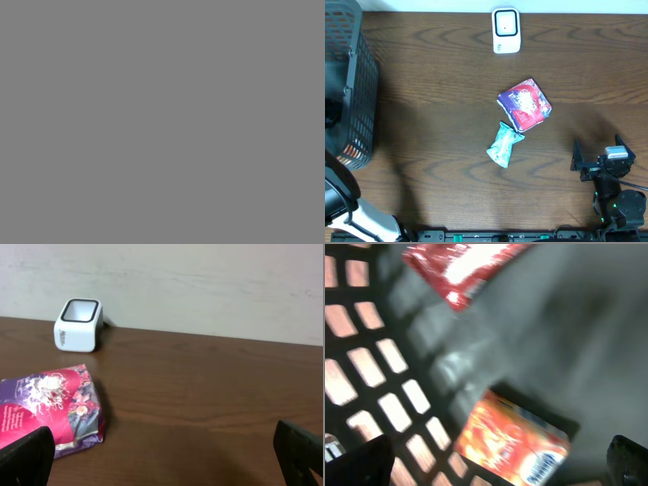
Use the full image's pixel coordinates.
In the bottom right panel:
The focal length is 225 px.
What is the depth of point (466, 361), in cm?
17.9
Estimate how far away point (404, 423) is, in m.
0.153
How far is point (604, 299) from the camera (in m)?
0.140
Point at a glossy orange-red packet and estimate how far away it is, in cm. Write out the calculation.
Pixel: (511, 447)
Endpoints: (469, 419), (556, 468)
Apparent span = sqrt((556 - 469)^2 + (468 - 419)^2) = 100 px
Actual span: about 7.2 cm
Depth = focal length * actual span / apparent span = 225 * 7.2 / 100 = 16.2 cm
